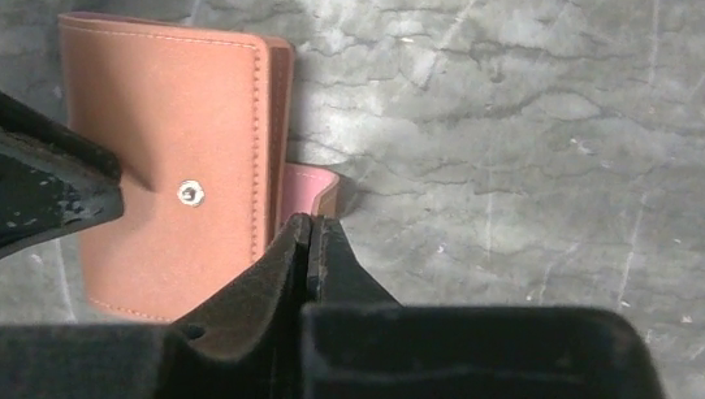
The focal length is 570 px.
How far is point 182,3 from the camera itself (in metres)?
0.176

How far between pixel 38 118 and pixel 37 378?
156 mm

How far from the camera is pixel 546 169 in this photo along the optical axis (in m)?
0.170

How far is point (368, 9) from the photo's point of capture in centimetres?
16.4

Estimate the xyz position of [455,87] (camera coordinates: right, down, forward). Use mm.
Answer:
(31, -33, 167)

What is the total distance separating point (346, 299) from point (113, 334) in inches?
2.27

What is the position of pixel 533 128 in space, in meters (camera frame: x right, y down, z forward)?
(0.053, -0.021, 0.166)

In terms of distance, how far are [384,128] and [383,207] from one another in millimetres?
27

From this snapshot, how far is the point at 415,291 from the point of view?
19.6cm

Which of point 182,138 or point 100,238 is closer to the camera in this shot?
point 182,138

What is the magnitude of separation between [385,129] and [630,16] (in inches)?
2.95

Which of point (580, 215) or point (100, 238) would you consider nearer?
point (580, 215)

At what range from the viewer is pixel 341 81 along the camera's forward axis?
0.174 m

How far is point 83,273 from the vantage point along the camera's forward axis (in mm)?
207

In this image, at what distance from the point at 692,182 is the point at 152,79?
160 millimetres

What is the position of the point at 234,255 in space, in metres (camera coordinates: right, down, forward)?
(-0.038, 0.018, 0.183)

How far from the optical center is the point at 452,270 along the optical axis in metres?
0.190

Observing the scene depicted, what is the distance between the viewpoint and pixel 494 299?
190 mm

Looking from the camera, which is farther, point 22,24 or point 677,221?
point 22,24

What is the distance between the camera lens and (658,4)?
147 millimetres

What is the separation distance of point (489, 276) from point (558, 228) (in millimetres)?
27
